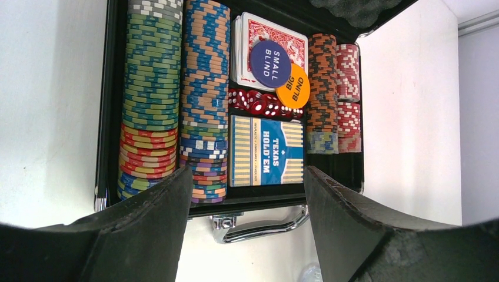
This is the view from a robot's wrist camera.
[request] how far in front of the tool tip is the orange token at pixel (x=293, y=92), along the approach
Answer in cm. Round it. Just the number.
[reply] 13
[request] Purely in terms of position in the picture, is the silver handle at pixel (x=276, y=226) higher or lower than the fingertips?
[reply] Lower
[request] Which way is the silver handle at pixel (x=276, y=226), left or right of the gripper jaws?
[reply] right
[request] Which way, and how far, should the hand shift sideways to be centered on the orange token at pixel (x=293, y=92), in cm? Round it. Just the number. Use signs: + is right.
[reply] 5
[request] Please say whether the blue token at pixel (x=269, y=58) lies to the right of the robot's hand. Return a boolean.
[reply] True
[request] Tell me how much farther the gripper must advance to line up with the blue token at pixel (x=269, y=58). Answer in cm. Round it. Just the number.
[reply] 14
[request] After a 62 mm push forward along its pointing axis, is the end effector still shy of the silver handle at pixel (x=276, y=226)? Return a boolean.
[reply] False
